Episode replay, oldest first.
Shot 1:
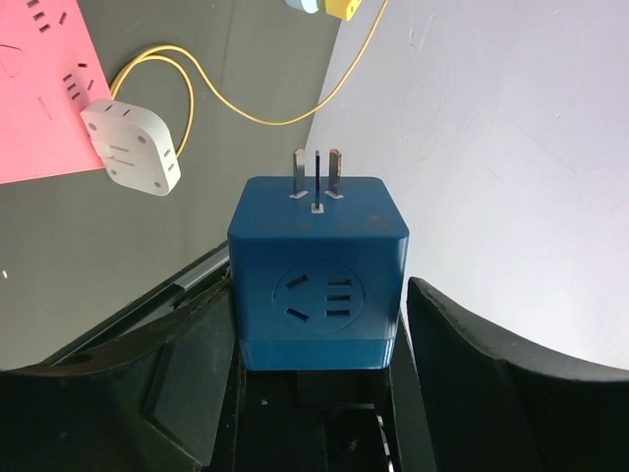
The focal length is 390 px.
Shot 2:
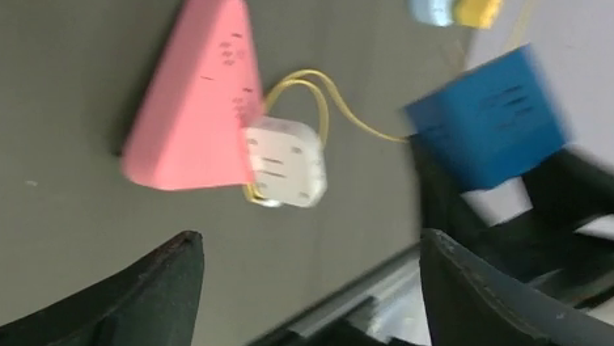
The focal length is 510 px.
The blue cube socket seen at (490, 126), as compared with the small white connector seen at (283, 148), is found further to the right in the image.
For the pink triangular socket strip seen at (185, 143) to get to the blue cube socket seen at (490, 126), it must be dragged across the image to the right.
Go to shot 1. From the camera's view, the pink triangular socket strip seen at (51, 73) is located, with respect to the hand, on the left.
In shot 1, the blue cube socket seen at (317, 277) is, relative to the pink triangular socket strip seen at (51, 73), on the right.
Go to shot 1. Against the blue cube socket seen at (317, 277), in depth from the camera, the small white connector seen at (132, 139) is farther.
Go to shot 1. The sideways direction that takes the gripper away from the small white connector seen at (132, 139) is right.
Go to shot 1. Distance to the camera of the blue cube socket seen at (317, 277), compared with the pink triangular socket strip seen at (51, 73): closer.
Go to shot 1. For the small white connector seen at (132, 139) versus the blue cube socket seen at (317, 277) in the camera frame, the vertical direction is up.
